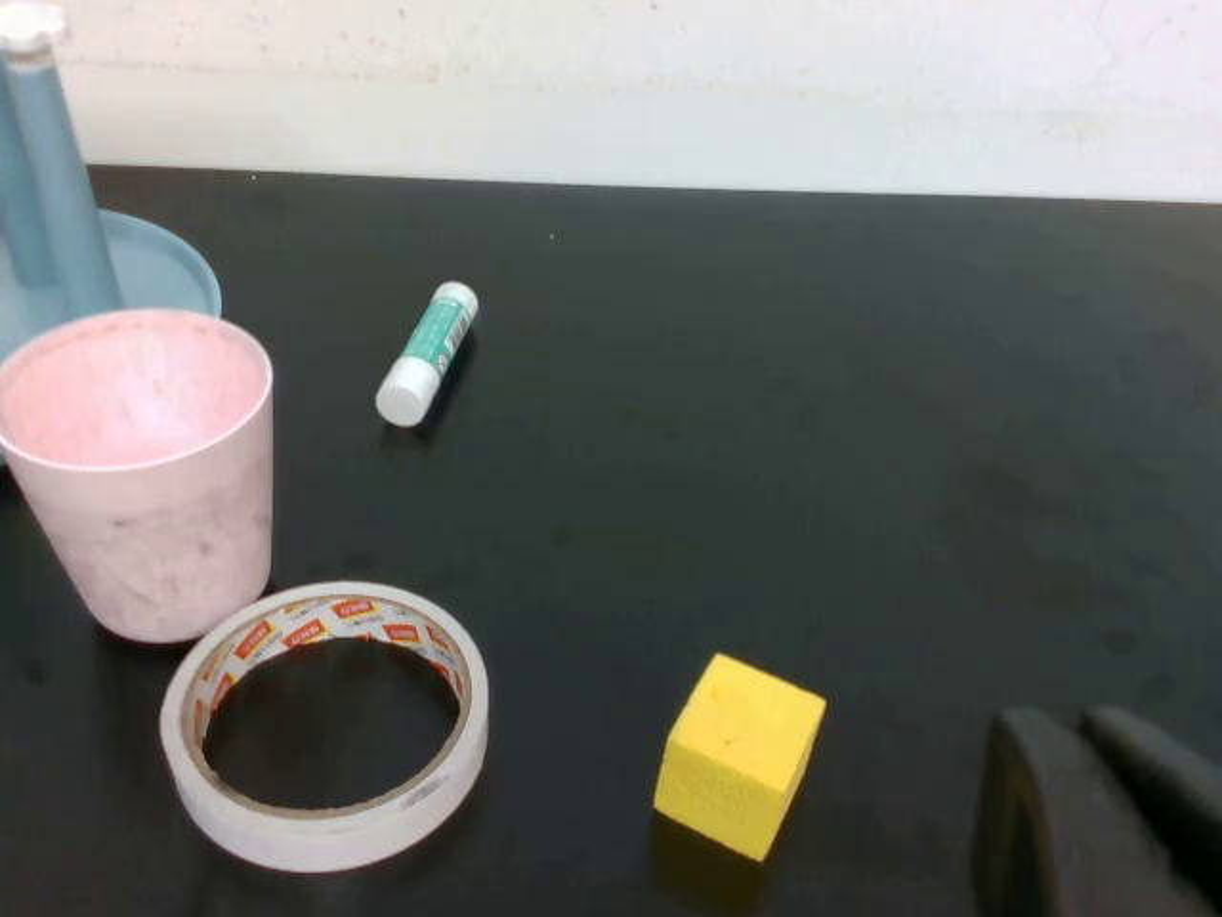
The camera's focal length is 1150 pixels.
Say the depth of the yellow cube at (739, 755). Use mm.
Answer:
304mm.
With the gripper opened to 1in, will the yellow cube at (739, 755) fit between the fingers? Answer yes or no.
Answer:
No.
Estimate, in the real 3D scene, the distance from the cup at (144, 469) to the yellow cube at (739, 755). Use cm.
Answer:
17.6cm.
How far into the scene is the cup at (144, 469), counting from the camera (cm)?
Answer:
31.1cm.
